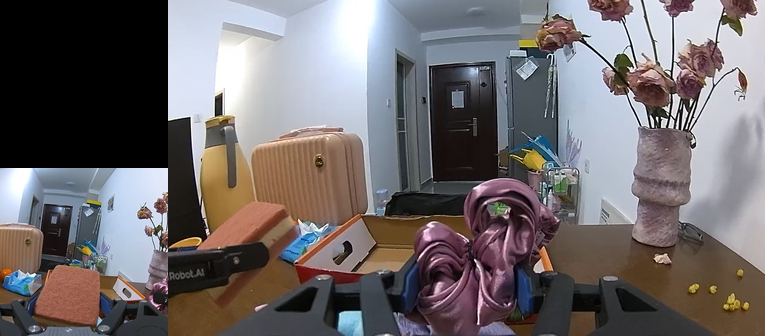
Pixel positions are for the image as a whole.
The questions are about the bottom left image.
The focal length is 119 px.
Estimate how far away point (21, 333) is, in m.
0.05
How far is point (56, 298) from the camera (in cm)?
12.1
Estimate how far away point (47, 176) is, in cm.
280.7
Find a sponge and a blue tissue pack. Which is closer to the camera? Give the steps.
Sponge: pixel (70, 293), depth ~ 12.7 cm
Blue tissue pack: pixel (22, 282), depth ~ 40.1 cm
Comparison: 12.7 < 40.1
Closer to the camera: sponge
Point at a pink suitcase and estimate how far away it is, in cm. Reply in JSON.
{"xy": [14, 248], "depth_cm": 49.2}
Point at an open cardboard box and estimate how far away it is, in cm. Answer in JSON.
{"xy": [108, 282], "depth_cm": 53.7}
